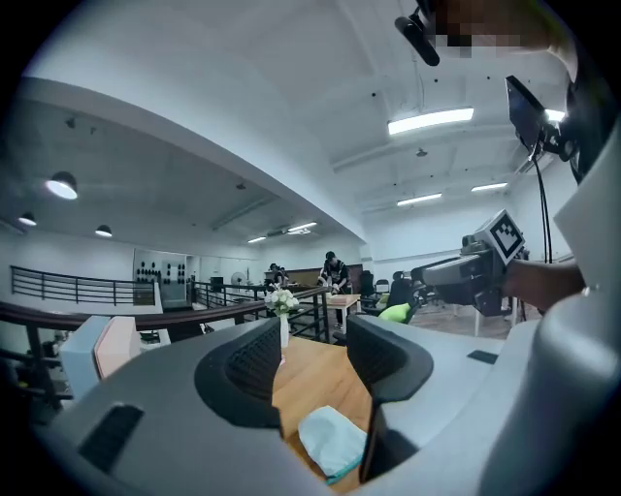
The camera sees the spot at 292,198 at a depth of 5.7 ft.
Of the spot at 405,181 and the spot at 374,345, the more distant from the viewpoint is the spot at 405,181.
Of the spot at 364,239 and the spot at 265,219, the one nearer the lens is the spot at 364,239.
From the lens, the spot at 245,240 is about 18.6 ft away.
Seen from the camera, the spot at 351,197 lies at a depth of 12.9 ft.
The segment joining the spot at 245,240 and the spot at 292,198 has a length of 15.4 ft.
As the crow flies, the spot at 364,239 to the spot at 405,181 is 6.8 ft.
